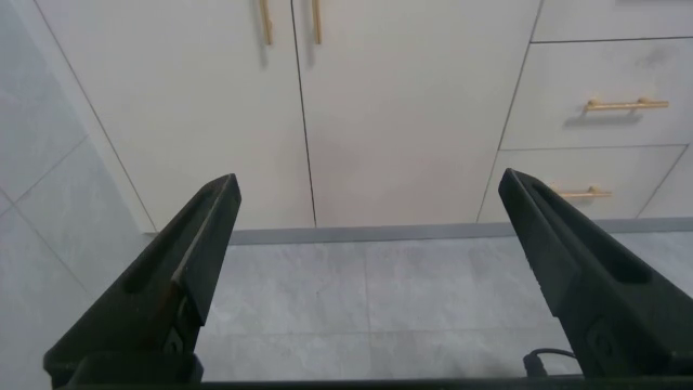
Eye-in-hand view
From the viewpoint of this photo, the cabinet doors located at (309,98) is 0.67 m away.
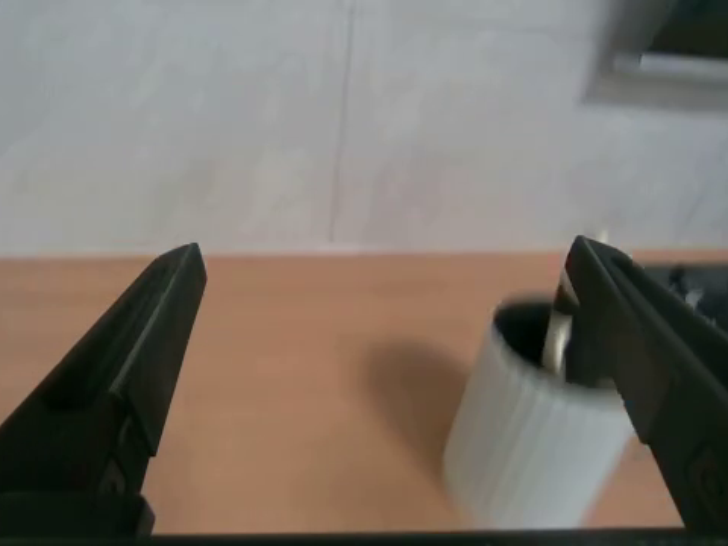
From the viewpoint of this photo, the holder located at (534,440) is 0.41 m away.
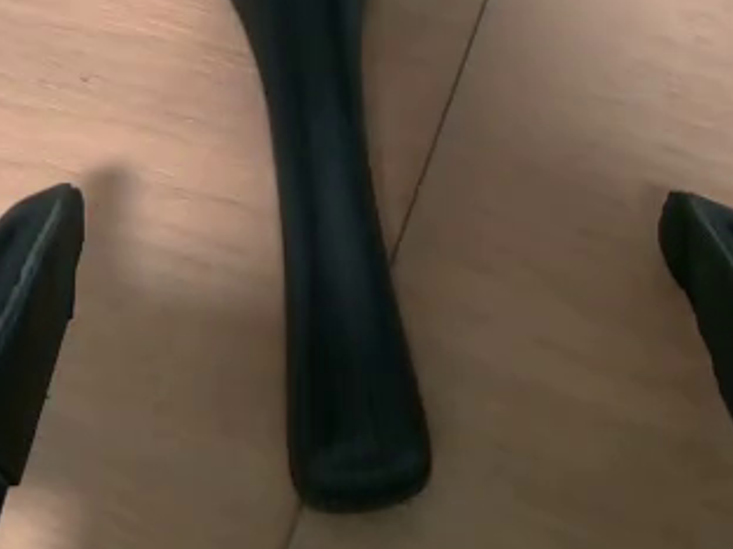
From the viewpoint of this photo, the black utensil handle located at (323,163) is 0.15 m away.
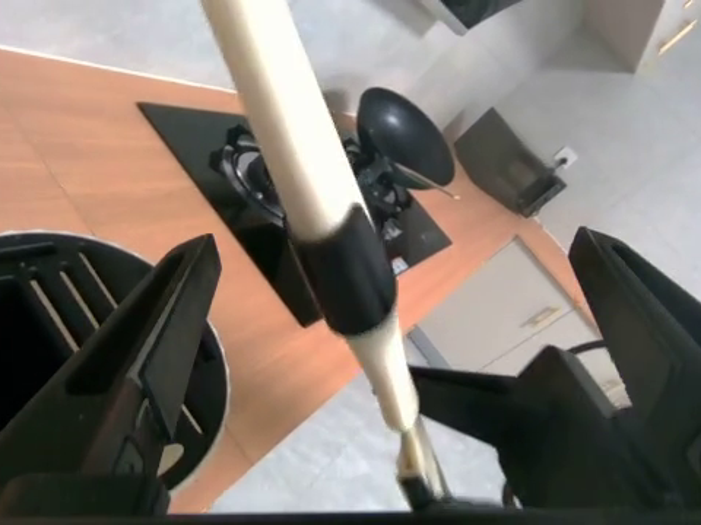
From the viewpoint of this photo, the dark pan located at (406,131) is 1.04 m away.
